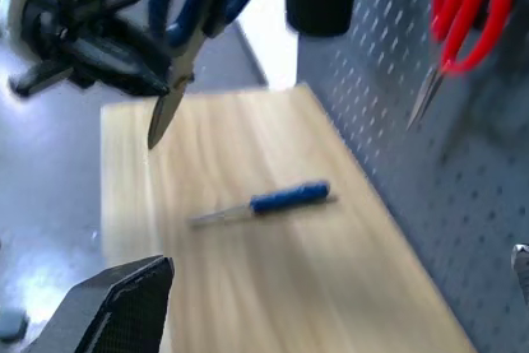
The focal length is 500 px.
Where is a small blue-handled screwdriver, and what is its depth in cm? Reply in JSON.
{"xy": [307, 193], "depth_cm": 54.1}
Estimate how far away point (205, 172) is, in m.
0.583
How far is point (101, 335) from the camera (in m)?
0.069
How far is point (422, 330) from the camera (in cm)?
42.2
